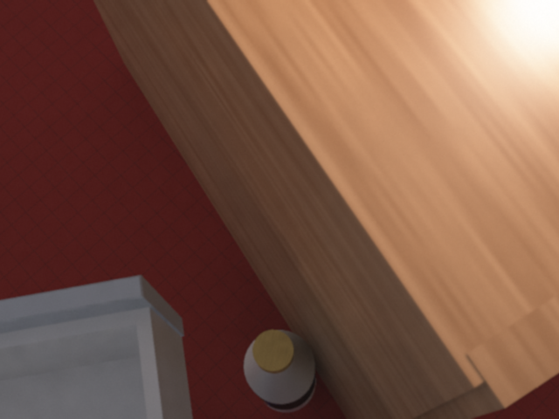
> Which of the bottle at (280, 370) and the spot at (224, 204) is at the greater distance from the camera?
spot at (224, 204)
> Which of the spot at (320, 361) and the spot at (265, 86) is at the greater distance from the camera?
spot at (320, 361)
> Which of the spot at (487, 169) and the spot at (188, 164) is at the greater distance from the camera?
spot at (188, 164)
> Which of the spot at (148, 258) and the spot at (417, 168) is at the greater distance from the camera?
spot at (148, 258)
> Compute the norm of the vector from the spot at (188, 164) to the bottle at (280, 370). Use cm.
34.6
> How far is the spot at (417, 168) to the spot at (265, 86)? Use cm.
5.4
